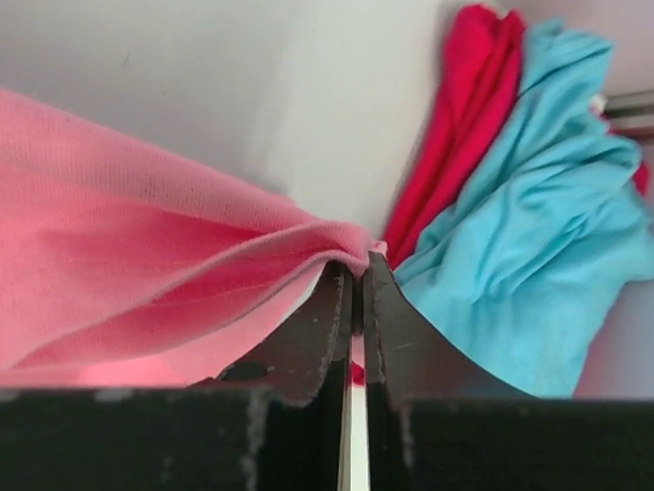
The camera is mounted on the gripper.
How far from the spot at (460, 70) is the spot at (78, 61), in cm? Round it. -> around 18 cm
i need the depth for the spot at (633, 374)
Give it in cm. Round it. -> around 32 cm
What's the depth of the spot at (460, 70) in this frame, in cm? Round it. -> around 27 cm
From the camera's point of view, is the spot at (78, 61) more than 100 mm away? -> yes
